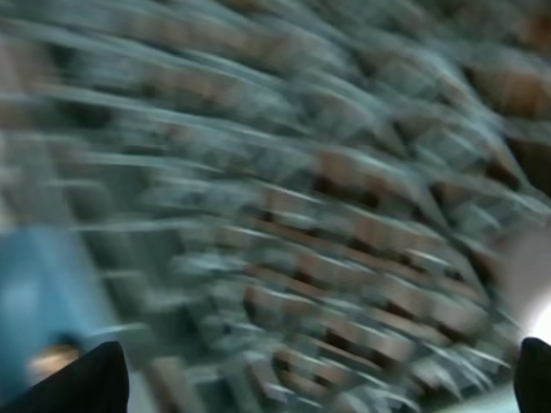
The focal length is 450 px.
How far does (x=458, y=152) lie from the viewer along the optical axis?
26.9 centimetres

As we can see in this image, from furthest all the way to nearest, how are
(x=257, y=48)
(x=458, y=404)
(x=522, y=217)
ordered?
(x=257, y=48), (x=458, y=404), (x=522, y=217)

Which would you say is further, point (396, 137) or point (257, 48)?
point (257, 48)

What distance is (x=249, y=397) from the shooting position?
36.2 cm

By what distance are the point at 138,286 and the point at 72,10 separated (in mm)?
254

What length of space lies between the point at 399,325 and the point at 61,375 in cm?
25.3

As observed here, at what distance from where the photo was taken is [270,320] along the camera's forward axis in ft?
1.15

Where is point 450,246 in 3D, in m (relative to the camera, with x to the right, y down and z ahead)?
(0.113, 0.026, 0.277)

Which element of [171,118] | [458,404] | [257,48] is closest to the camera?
[458,404]

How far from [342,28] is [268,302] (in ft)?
0.68

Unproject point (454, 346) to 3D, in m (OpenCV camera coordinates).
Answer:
(0.117, 0.092, 0.279)

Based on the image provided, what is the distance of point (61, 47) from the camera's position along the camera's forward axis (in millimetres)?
414

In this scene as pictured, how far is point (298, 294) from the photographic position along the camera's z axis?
0.34 metres

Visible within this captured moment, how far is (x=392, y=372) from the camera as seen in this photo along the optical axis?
0.989ft

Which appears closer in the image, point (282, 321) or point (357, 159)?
point (357, 159)

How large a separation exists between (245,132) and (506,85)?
185mm

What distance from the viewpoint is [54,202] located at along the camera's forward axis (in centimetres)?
33.3

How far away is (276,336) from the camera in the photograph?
1.141 ft

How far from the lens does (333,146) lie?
311 millimetres

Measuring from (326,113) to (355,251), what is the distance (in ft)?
0.33

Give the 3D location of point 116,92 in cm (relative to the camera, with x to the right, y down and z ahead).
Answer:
(-13.4, -9.7, 40.0)

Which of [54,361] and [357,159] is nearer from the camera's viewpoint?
[357,159]

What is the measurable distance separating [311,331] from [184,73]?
0.23 meters
